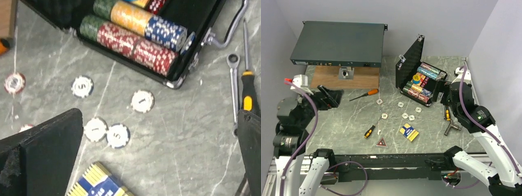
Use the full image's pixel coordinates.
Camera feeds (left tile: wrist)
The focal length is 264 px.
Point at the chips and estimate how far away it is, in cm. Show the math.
Position in the image: (117, 135)
Endpoints: (118, 123), (118, 148)
Apparent span = 148 − 123 = 25 px
Physical span ≈ 3.9 cm
Depth = focal length × physical span ÷ apparent span = 264 × 3.9 ÷ 25 = 41.2 cm
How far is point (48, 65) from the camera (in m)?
0.478
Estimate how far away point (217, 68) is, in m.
0.439
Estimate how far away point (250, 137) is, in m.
0.122
